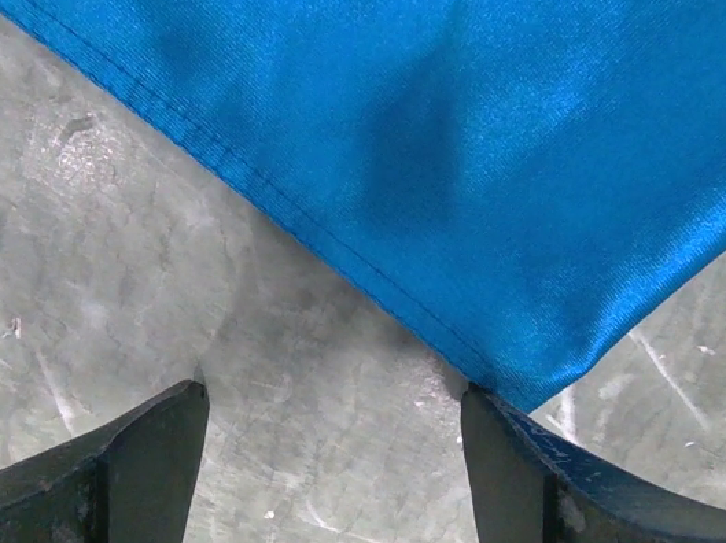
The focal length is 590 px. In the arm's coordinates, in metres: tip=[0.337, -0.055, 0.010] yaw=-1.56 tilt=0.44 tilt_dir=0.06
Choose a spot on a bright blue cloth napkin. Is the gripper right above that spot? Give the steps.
Bright blue cloth napkin: pixel (516, 147)
Where the gripper would land: (331, 387)
Gap right in the picture ≈ 0.039 m
Gap up in the picture ≈ 0.061 m
Picture right, in the arm's axes = (cos(yaw), sin(yaw)) = (cos(-1.56), sin(-1.56)) = (0.011, -1.000)
Picture up, in the arm's axes = (-sin(yaw), cos(yaw)) = (1.000, 0.011)
Move = gap right × picture right + gap up × picture up = 0.039 × (0.011, -1.000) + 0.061 × (1.000, 0.011) = (0.061, -0.038) m
Target = tip + move = (0.337, -0.055) + (0.061, -0.038) = (0.398, -0.093) m
Length of the move = √(0.061² + (-0.038)²) = 0.072 m
Lined up (within 0.02 m)? 0.072 ≥ 0.02, so no
